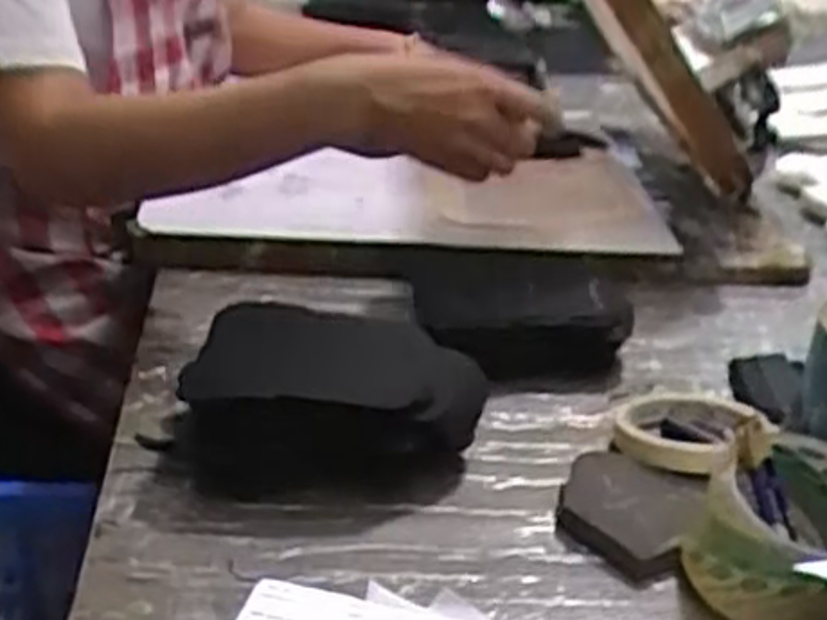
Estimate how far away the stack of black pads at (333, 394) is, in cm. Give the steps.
Opposite edges: (177, 374), (479, 421)
Real size: about 18.4 cm
Apparent size = sqrt((479 - 177)^2 + (421 - 374)^2) = 306 px
Focal length: about 1100 px
Distance from the camera = focal length * real size / apparent size = 1100 * 18.4 / 306 = 66.1 cm
